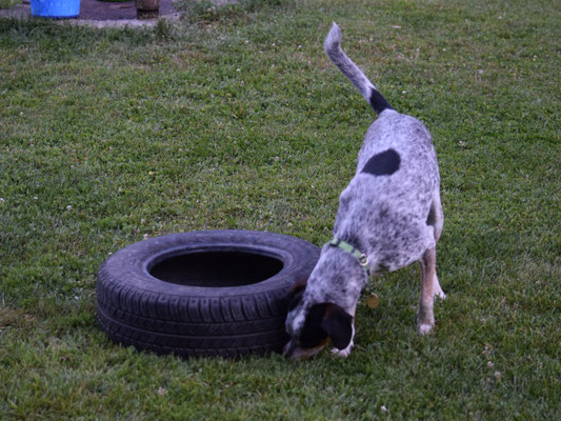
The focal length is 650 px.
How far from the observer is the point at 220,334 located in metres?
3.71

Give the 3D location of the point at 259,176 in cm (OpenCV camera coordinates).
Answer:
(-22, -37, 699)

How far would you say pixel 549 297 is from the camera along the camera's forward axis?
15.4ft

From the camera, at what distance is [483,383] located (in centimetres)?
366

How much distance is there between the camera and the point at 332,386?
3597 millimetres

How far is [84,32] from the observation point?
10497 millimetres

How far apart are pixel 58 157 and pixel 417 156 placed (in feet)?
14.2

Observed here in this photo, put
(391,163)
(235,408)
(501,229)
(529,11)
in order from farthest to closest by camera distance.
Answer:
(529,11)
(501,229)
(391,163)
(235,408)

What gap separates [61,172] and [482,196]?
4.33m

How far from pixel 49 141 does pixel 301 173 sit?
9.69 feet

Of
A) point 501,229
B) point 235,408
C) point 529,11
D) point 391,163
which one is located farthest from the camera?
point 529,11

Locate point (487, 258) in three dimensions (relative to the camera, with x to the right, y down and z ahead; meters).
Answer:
(1.71, 0.39, 5.35)

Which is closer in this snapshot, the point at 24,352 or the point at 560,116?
the point at 24,352

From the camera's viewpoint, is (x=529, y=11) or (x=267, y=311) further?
(x=529, y=11)

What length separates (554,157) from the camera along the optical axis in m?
7.57

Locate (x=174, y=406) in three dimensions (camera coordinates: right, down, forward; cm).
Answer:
(-54, 100, 335)

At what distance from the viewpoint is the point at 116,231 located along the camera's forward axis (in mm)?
5786

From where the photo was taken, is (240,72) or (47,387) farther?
(240,72)

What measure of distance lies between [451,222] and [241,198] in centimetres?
203

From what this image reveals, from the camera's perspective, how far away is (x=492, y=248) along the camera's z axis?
5534 millimetres

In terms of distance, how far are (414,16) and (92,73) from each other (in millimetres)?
6048

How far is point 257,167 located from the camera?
722 cm

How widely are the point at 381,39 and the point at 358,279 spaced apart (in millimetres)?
7936
